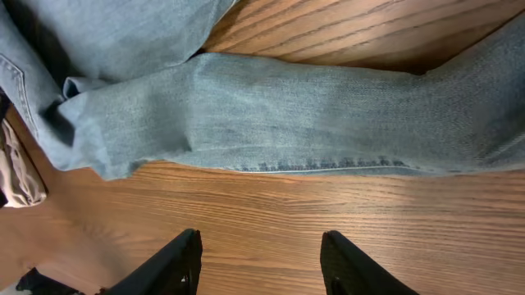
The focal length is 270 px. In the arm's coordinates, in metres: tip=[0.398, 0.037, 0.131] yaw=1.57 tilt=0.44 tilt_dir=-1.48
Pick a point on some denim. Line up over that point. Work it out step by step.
Denim: at (126, 102)
Going straight down, the gripper lands at: (332, 125)
Gap right in the image ≈ -0.185 m
Gap up in the image ≈ -0.001 m
Image right, in the arm's axes = (cos(yaw), sin(yaw)) = (cos(1.57), sin(1.57)) = (0.001, 1.000)
Image up, in the arm's axes = (-sin(yaw), cos(yaw)) = (-1.000, 0.001)
Move = gap right × image right + gap up × image up = -0.185 × (0.001, 1.000) + (-0.001) × (-1.000, 0.001) = (0.001, -0.185) m
Target = tip + move = (0.398, 0.037) + (0.001, -0.185) = (0.399, -0.148) m
Distance to move = √(0.001² + (-0.185)²) = 0.185 m
Already lined up (within 0.02 m)? 0.185 ≥ 0.02, so no
